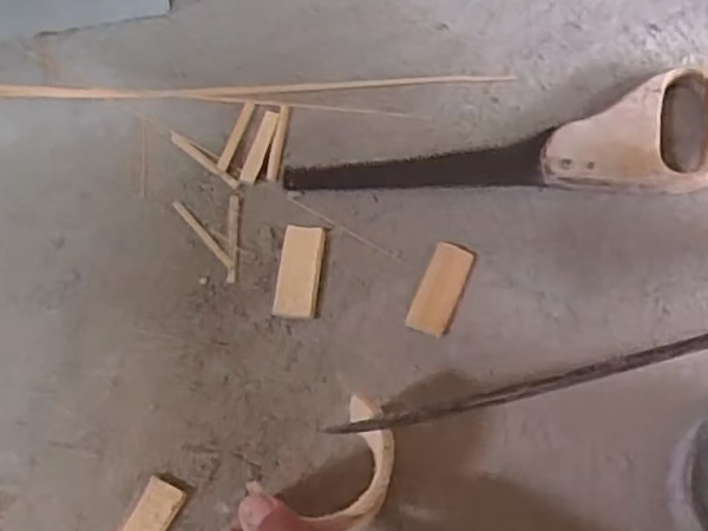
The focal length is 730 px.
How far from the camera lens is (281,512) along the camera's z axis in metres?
0.343

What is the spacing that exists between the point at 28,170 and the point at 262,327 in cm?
20.0

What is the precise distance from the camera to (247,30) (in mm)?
554

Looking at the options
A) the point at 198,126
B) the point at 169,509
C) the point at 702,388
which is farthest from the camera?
the point at 198,126

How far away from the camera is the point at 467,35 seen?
56.6 cm

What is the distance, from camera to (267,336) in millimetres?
457

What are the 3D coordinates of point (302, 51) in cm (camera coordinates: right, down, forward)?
(-3.9, -16.2, 55.0)

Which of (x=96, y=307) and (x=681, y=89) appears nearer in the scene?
(x=96, y=307)

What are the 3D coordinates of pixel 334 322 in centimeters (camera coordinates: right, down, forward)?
(-1.2, 3.7, 46.4)

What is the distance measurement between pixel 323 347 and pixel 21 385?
0.603ft

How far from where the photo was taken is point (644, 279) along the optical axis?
1.559 feet

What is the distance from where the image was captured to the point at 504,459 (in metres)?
0.430

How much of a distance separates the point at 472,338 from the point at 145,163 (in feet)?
0.833

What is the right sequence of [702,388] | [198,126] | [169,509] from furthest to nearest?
[198,126] > [702,388] > [169,509]

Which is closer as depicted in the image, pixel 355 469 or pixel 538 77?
pixel 355 469

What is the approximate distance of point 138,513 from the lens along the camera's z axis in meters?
0.406

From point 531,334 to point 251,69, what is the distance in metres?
0.279

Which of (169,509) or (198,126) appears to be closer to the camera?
(169,509)

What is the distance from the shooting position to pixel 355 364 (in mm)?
451

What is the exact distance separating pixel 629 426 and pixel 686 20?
335 mm

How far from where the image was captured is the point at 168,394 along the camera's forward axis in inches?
17.28

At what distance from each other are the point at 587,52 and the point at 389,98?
162 mm

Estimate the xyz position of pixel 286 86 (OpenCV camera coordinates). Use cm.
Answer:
(-5.0, -13.2, 53.5)
